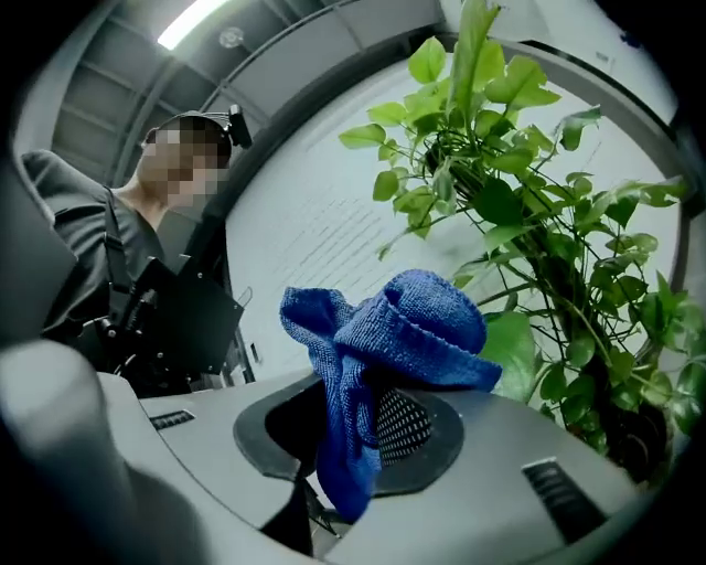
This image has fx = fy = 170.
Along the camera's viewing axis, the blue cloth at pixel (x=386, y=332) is eight centimetres out.
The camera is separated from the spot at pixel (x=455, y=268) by sixty-six centimetres.
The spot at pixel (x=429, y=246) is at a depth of seventy-two centimetres.
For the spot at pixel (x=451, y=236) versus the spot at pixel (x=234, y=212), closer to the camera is the spot at pixel (x=451, y=236).
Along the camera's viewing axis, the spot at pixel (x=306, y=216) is one hundred fifteen centimetres out.
